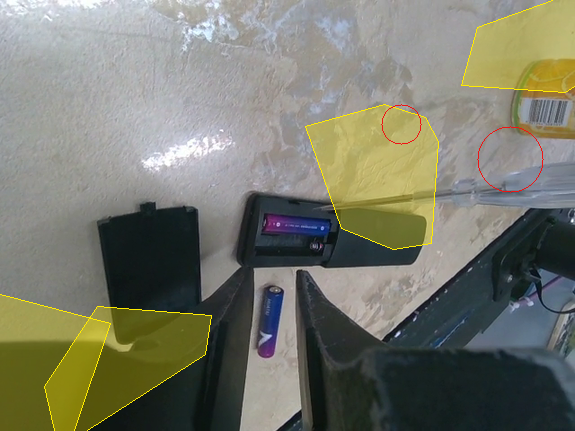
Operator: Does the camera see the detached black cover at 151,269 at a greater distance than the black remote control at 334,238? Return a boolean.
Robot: False
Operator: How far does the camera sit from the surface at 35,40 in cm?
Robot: 10.6
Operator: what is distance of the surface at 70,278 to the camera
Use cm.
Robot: 13.4
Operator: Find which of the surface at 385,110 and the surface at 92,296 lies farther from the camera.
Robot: surface at 385,110
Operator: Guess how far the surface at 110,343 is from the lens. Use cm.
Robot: 15.2
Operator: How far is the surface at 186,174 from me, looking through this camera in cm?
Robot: 14.9
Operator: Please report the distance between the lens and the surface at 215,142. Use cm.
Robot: 15.2
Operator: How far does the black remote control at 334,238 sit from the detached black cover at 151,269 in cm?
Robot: 10.1
